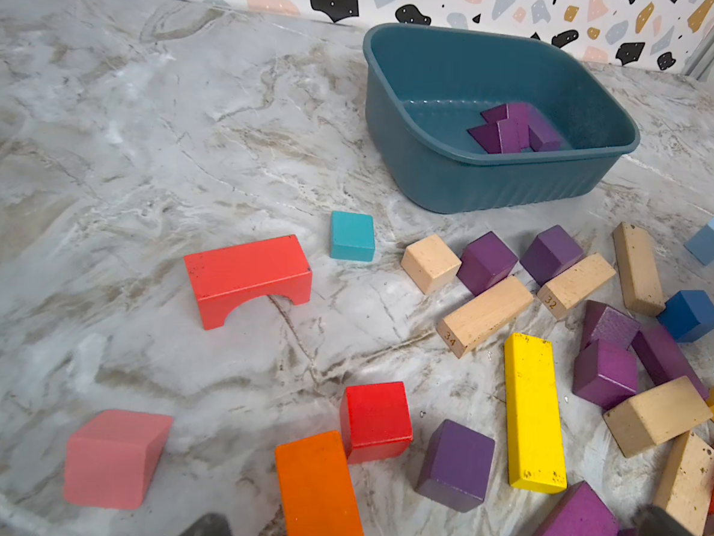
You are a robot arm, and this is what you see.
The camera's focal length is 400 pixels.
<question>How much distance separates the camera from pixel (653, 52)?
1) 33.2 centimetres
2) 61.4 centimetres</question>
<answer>2) 61.4 centimetres</answer>
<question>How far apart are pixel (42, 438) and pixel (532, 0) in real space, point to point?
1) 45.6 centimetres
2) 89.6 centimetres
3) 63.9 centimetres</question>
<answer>3) 63.9 centimetres</answer>
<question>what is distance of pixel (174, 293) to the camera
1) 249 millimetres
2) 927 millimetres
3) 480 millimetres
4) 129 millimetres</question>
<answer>1) 249 millimetres</answer>
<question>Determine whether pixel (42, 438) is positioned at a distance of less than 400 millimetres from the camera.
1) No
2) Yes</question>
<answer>2) Yes</answer>
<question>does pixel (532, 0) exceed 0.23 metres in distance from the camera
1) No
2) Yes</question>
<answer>2) Yes</answer>
